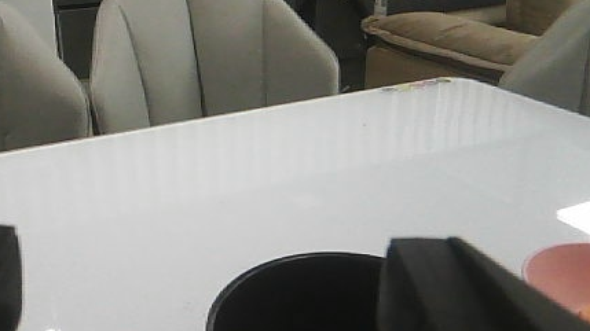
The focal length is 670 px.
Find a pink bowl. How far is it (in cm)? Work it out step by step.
Position in the image: (582, 275)
Opposite edges: (583, 307), (585, 244)
Size in the image = sqrt((585 - 583)**2 + (307 - 244)**2) = 63 px
Actual size ~ 4.9 cm
Depth = focal length * actual size / size in the image = 670 * 4.9 / 63 = 52.1 cm
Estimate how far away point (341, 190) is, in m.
0.759
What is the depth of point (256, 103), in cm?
131.0
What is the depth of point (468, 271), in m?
0.095
